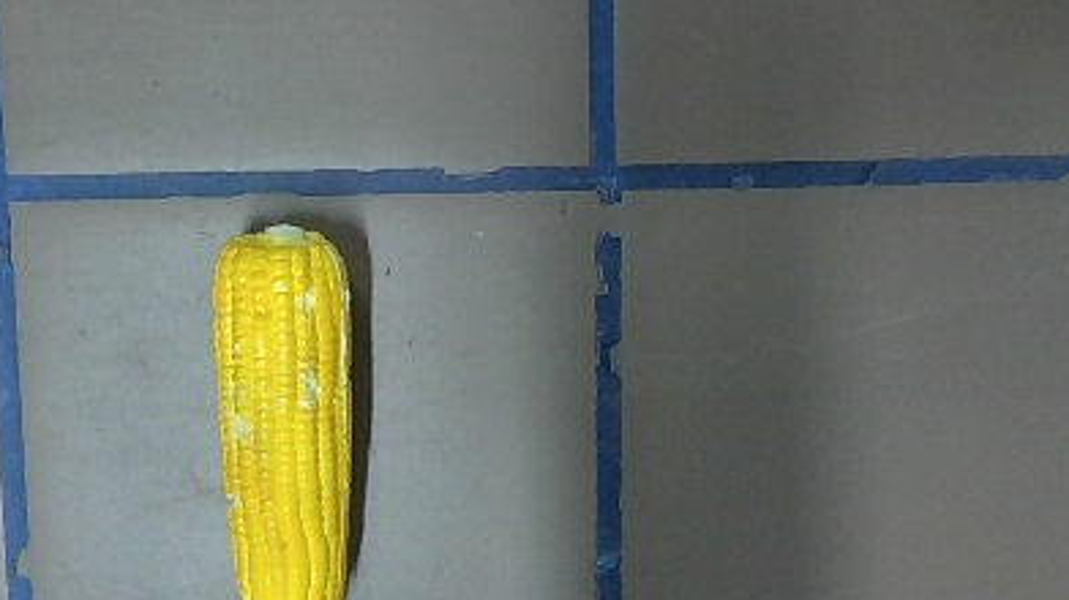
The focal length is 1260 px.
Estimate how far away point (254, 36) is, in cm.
48.2
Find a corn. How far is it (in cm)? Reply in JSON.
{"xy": [276, 279], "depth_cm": 44.9}
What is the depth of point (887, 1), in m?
0.48
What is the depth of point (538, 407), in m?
0.50
